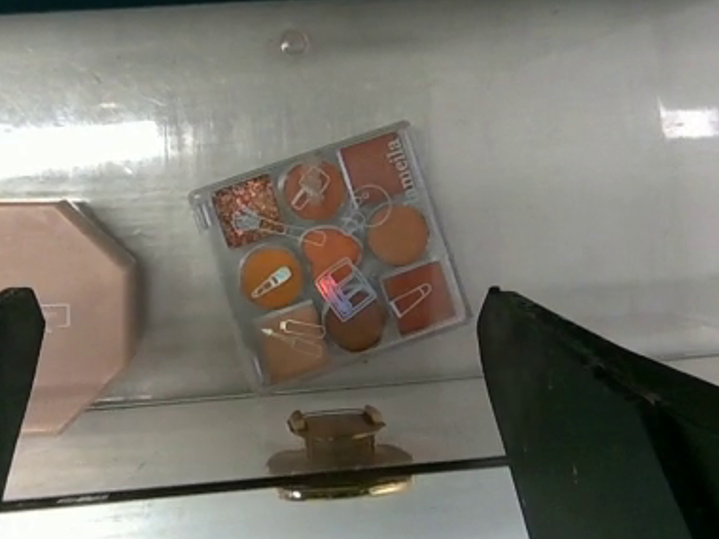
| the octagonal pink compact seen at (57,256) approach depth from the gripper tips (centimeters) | 4 |
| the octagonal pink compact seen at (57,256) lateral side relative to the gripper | left |
